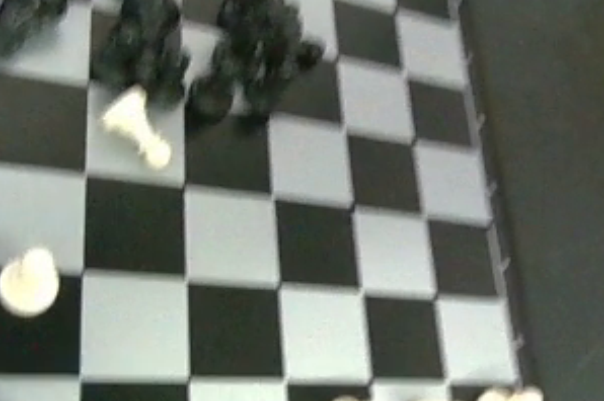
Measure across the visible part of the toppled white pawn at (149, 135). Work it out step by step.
Actual span ≈ 2.4 cm
Opposite edges: (115, 101), (171, 157)
Apparent span = √((171 - 115)² + (157 - 101)²) = 79 px
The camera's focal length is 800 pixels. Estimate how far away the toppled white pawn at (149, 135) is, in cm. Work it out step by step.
Depth = focal length · actual span / apparent span = 800 · 2.4 / 79 = 24.3 cm
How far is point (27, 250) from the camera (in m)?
0.23
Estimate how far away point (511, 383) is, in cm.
29.6
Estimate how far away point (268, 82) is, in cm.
27.9
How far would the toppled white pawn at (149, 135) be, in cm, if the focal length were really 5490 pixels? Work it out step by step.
Depth = focal length · actual span / apparent span = 5490 · 2.4 / 79 = 166.8 cm
